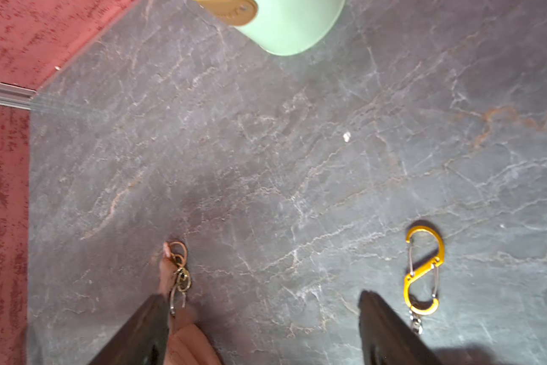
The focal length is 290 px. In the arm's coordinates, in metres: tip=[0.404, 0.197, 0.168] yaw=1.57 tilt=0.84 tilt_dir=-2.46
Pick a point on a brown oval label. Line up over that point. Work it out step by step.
Brown oval label: pixel (234, 9)
Where the gripper would land: (376, 247)
Gap right in the image: about -0.064 m
Gap up in the image: about 0.156 m
Image right, in the arm's axes = (cos(yaw), sin(yaw)) = (cos(1.57), sin(1.57)) = (0.001, 1.000)
Image up, in the arm's axes = (-sin(yaw), cos(yaw)) = (-1.000, 0.001)
Move = gap right * image right + gap up * image up = -0.064 * (0.001, 1.000) + 0.156 * (-1.000, 0.001) = (-0.156, -0.064) m
Goal = tip + move = (0.404, 0.197) + (-0.156, -0.064) = (0.248, 0.133) m
Length of the move = sqrt((-0.156)^2 + (-0.064)^2) = 0.169 m
Lined up already (within 0.02 m)? 0.169 >= 0.02, so no
